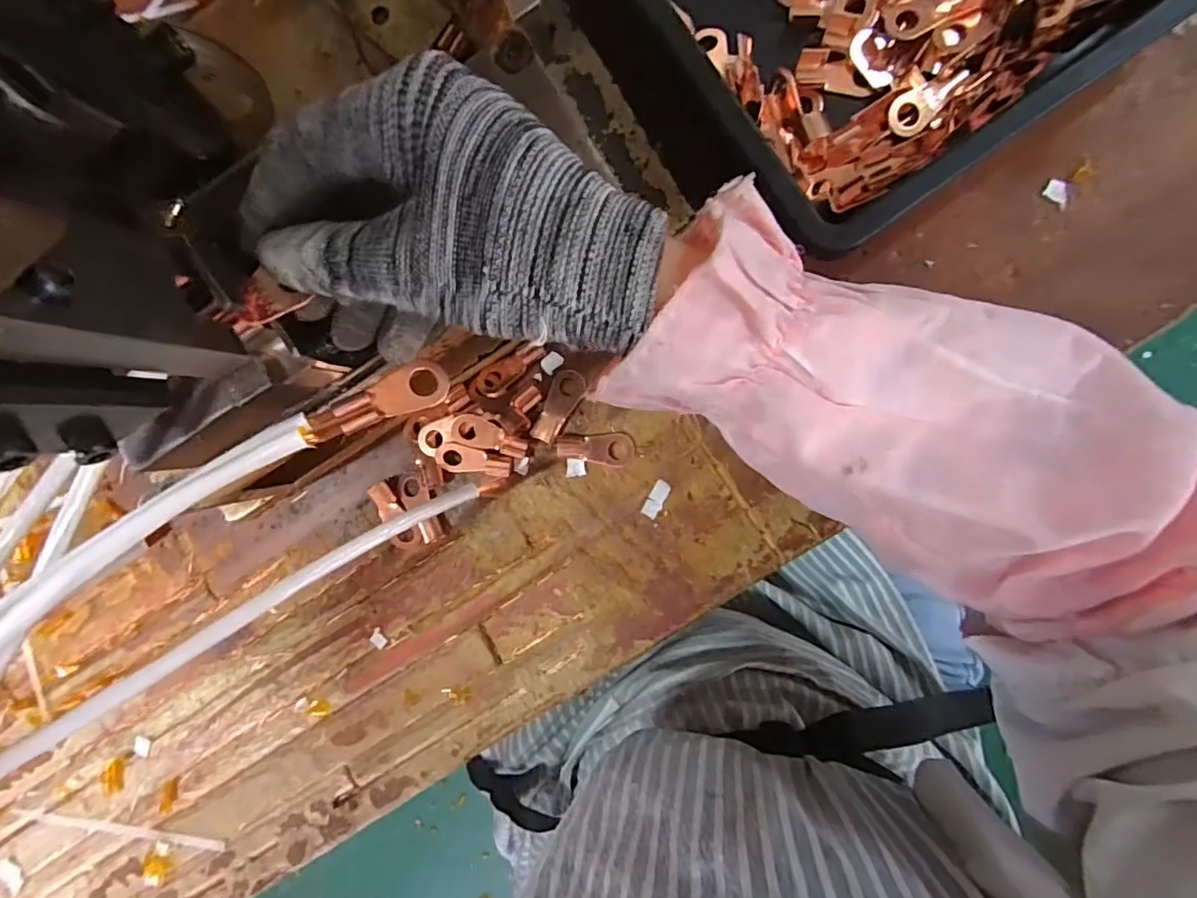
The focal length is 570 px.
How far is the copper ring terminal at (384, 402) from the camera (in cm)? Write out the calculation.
Endpoints: (301, 424), (449, 376)
Actual size ≈ 5.7 cm
Apparent size = √((449 - 301)² + (424 - 376)²) = 156 px
Distance = focal length × actual size / apparent size = 570 × 5.7 / 156 = 20.8 cm
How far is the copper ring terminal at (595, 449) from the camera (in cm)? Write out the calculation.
Endpoints: (555, 448), (635, 448)
Actual size ≈ 4.4 cm
Apparent size = 635 - 555 = 80 px
Distance = focal length × actual size / apparent size = 570 × 4.4 / 80 = 31.4 cm
